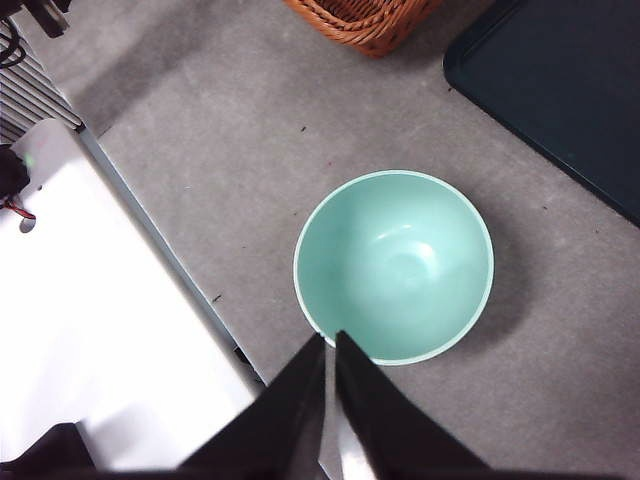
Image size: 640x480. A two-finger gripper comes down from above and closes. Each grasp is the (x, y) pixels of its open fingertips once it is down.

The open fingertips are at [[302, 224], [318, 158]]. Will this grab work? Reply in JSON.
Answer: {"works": false, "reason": "misses"}

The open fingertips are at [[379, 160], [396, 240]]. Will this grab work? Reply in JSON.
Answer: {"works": true}

